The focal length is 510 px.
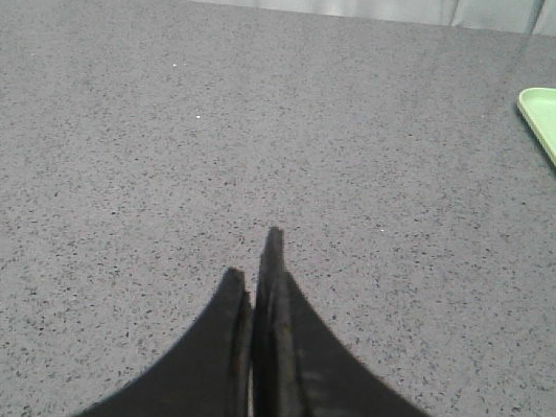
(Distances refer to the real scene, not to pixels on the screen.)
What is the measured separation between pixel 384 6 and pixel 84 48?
1.262 ft

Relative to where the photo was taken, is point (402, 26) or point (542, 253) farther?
point (402, 26)

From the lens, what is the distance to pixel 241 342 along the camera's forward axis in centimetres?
9.8

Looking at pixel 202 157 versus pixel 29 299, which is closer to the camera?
pixel 29 299

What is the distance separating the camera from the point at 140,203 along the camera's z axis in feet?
1.245

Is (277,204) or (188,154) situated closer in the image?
(277,204)

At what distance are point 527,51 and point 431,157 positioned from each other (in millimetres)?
299

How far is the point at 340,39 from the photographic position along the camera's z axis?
2.064ft

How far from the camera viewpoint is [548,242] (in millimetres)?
389

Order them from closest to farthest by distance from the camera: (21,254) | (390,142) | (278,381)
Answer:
(278,381), (21,254), (390,142)

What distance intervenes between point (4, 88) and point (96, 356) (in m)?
0.316

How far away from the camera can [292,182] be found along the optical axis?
0.415 m

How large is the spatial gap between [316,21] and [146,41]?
0.734ft

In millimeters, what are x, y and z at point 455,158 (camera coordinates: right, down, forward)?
(157, -45, 461)

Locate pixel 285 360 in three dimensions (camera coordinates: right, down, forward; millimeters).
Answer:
(1, 24, 84)

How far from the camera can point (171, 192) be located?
1.285 ft

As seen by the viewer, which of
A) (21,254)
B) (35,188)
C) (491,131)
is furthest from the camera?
(491,131)

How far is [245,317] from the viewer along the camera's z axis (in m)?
0.107

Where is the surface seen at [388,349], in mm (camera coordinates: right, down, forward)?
(65, 83, 308)

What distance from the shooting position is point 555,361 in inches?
12.35

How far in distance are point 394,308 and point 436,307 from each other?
2.8cm

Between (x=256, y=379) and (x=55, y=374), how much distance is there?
0.215 meters

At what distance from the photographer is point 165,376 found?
2.94 inches
